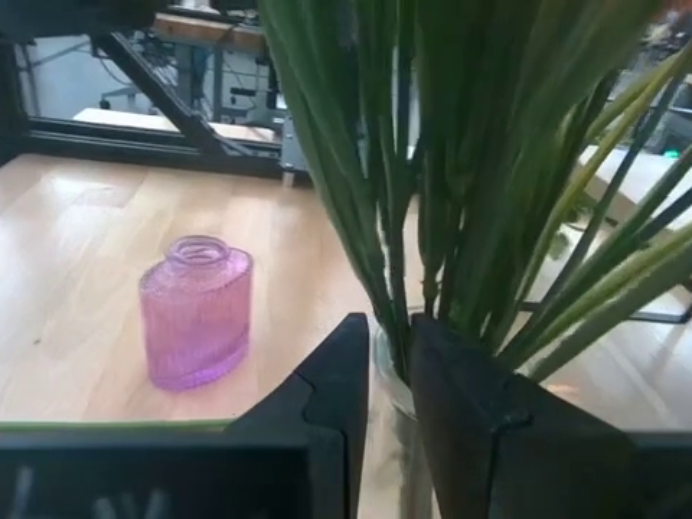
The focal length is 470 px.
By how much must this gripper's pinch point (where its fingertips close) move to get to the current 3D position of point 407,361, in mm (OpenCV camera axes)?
(3, 6, 2)

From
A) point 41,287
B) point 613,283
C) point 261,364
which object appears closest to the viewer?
point 613,283

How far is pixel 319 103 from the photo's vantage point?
0.096 m

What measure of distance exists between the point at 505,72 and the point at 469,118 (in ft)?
0.036

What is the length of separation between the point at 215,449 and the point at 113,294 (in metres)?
0.338

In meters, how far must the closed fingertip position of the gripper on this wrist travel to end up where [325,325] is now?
0.237

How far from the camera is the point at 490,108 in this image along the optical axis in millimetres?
95

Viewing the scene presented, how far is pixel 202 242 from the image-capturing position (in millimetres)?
266

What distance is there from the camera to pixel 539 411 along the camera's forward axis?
6.2 cm

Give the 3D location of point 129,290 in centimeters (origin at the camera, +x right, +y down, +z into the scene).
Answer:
(-15.8, 2.3, 34.0)

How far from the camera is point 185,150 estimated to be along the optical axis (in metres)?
0.525

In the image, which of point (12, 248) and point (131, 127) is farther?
point (131, 127)

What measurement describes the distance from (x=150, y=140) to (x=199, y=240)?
324mm

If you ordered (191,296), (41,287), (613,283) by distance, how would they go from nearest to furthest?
1. (613,283)
2. (191,296)
3. (41,287)

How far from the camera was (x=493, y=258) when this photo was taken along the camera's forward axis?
0.109 metres

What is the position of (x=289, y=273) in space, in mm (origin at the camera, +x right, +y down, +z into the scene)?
(-48, 11, 393)

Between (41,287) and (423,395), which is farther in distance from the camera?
(41,287)

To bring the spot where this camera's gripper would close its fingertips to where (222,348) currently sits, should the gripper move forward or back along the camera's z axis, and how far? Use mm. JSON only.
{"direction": "forward", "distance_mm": 167}

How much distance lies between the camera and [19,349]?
0.913ft

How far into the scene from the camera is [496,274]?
0.364 feet

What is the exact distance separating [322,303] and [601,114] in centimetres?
28.1

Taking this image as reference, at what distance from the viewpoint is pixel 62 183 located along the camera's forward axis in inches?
18.11

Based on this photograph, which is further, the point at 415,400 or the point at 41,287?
the point at 41,287

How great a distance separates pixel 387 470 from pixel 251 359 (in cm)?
11.0

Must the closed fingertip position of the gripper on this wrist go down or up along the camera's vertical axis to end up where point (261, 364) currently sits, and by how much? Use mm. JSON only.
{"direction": "down", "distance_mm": 49}

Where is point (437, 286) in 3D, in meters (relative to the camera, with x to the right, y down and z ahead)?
(0.022, 0.006, 0.113)

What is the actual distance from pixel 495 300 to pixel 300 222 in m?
0.367
